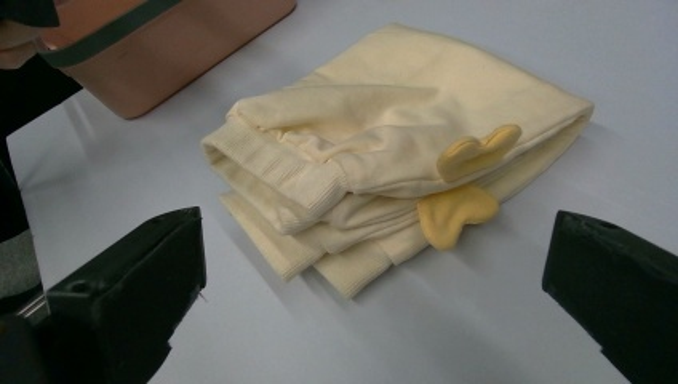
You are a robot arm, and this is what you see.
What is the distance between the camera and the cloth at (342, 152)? Approximately 18.0 centimetres.
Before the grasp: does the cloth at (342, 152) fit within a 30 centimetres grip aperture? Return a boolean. True
